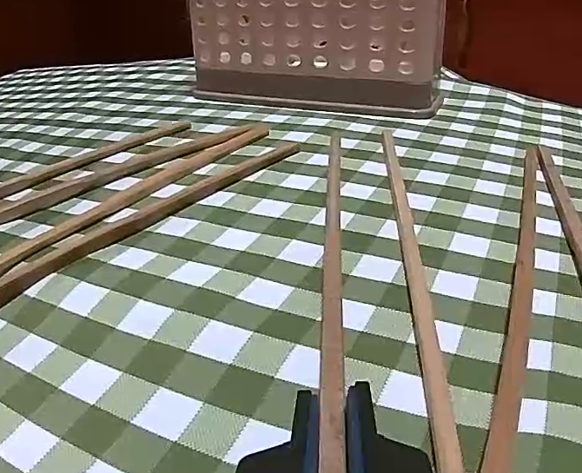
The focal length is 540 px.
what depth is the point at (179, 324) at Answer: 6.4 in.
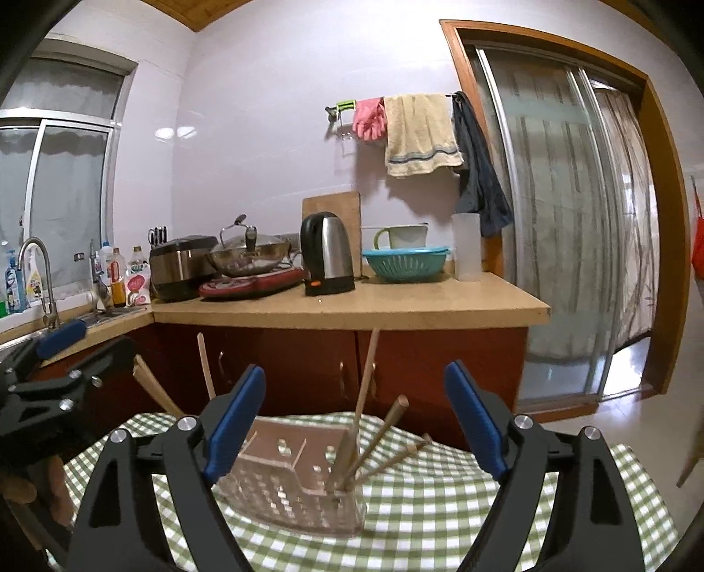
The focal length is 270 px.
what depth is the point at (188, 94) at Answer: 45.9 in.
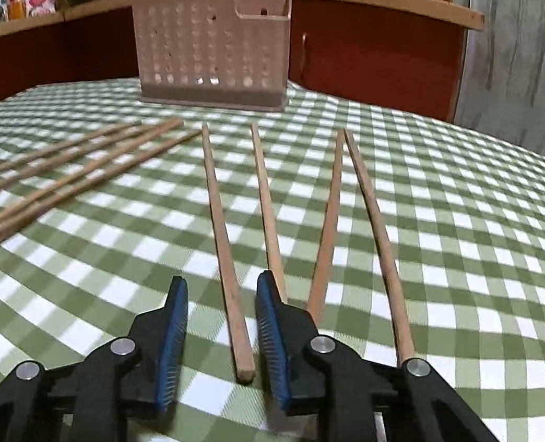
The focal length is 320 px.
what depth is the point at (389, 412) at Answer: 2.7 in.
